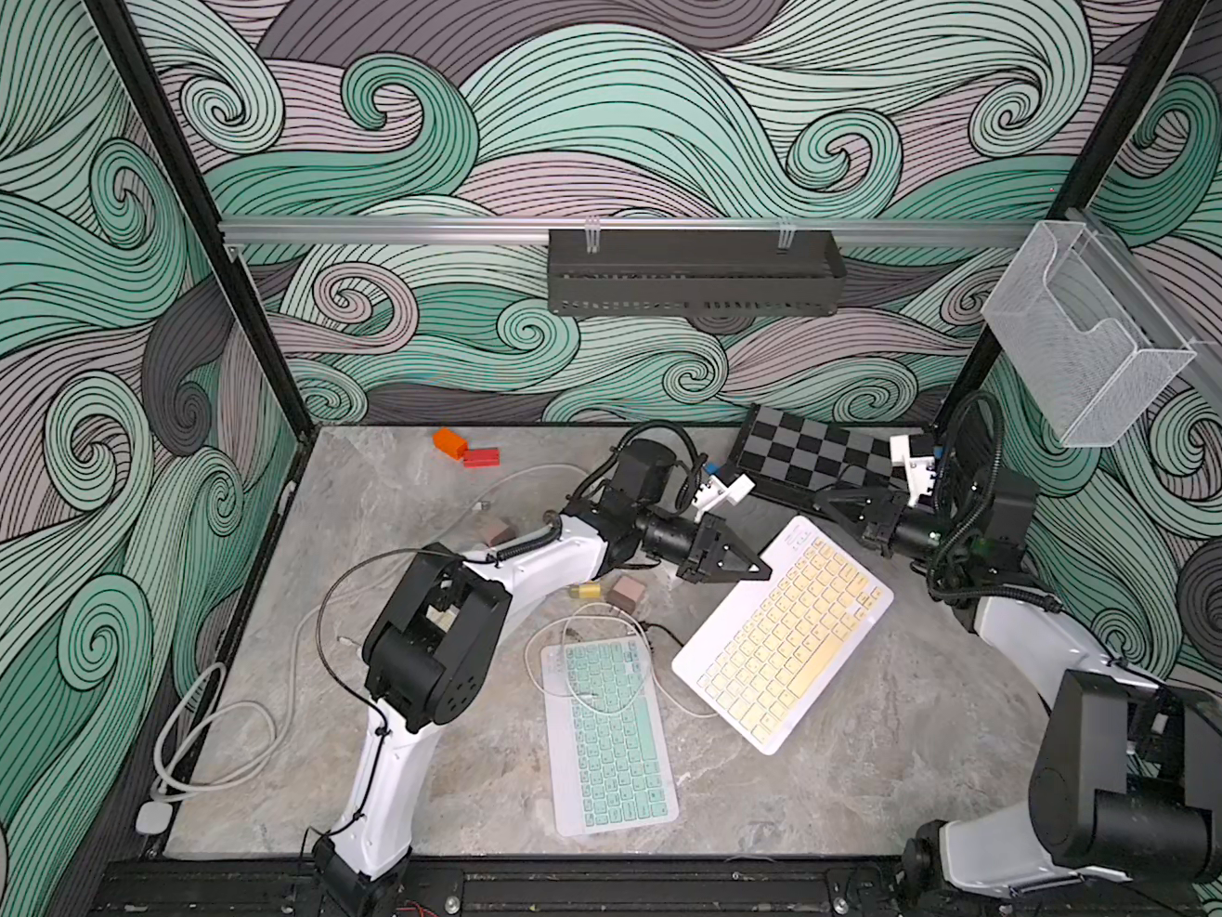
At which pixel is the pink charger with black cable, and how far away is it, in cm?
(626, 594), 99.3 cm
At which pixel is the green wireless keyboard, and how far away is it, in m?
(613, 766), 0.850 m
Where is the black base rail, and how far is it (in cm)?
(1120, 904), 76.2 cm
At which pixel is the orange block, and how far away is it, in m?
(446, 439), 1.210 m
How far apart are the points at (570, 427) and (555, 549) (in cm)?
64.1
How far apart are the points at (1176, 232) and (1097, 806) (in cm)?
70.7
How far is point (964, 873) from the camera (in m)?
0.615
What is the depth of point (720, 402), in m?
1.255
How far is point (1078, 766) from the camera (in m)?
0.447
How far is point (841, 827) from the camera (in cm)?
80.9
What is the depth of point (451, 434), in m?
1.235
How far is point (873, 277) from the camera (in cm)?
106.0
